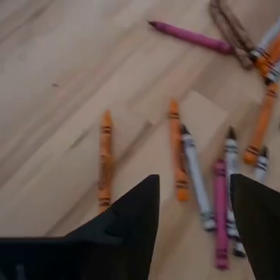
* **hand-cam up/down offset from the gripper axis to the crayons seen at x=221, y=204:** 5.7 cm down
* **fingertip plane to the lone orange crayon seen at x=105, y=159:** 9.6 cm
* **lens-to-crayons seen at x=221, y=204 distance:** 19.7 cm
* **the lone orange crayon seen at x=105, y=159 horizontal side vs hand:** left
